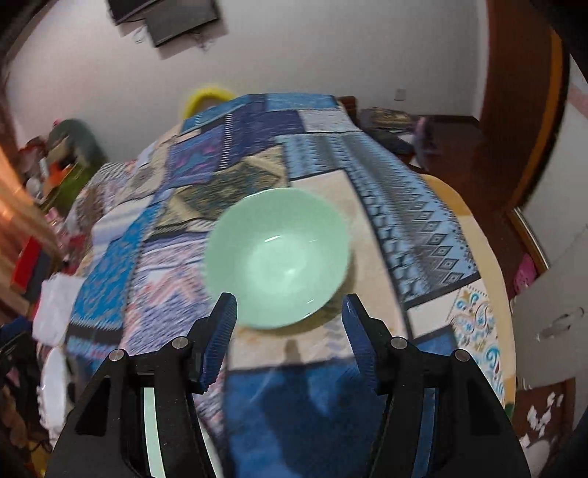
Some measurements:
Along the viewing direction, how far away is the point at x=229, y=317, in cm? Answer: 10.1 cm
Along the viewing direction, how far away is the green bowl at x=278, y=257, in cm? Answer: 26.1 cm
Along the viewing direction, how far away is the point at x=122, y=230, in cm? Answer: 48.2 cm
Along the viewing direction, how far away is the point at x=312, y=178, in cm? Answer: 37.6 cm
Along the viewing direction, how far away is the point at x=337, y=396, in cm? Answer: 15.9 cm
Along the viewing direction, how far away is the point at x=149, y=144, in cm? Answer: 128.8 cm
